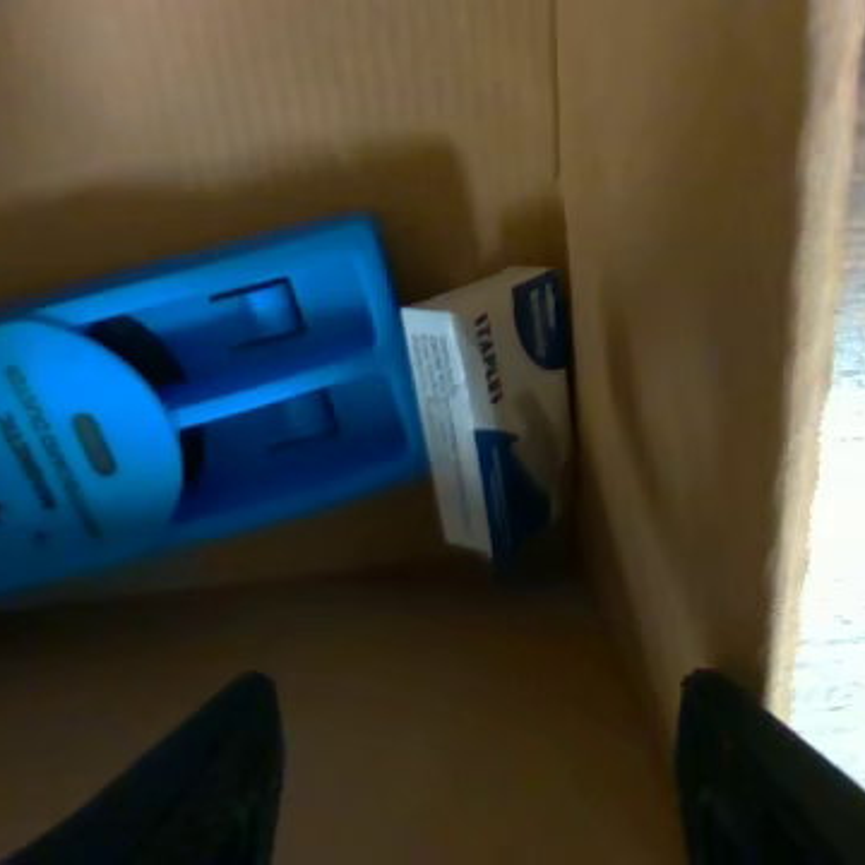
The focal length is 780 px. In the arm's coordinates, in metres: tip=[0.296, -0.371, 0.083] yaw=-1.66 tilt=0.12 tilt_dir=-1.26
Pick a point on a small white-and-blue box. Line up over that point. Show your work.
Small white-and-blue box: at (493, 412)
Where the gripper would land: (447, 473)
Offset right in the picture: about 0.009 m
Offset up in the picture: about 0.014 m
Picture right, in the arm's axes = (cos(yaw), sin(yaw)) = (cos(-1.66), sin(-1.66)) = (-0.089, -0.996)
Picture up, in the arm's axes = (-sin(yaw), cos(yaw)) = (0.996, -0.089)
Move = offset right * picture right + offset up * picture up = 0.009 * (-0.089, -0.996) + 0.014 * (0.996, -0.089) = (0.013, -0.010) m
Goal = tip + move = (0.296, -0.371) + (0.013, -0.010) = (0.309, -0.381) m
Length of the move = sqrt(0.013^2 + (-0.010)^2) = 0.016 m
Lined up before the move (within 0.02 m)? 0.016 < 0.02, so yes
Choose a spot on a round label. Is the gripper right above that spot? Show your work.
Round label: at (56, 433)
Where the gripper would land: (447, 473)
Offset right in the picture: about -0.071 m
Offset up in the picture: about 0.012 m
Picture right, in the arm's axes = (cos(yaw), sin(yaw)) = (cos(-1.66), sin(-1.66)) = (-0.089, -0.996)
Picture up, in the arm's axes = (-sin(yaw), cos(yaw)) = (0.996, -0.089)
Move = offset right * picture right + offset up * picture up = -0.071 * (-0.089, -0.996) + 0.012 * (0.996, -0.089) = (0.018, 0.070) m
Goal = tip + move = (0.296, -0.371) + (0.018, 0.070) = (0.314, -0.301) m
Length of the move = sqrt(0.018^2 + 0.070^2) = 0.072 m
Lined up (within 0.02 m)? 0.072 >= 0.02, so no
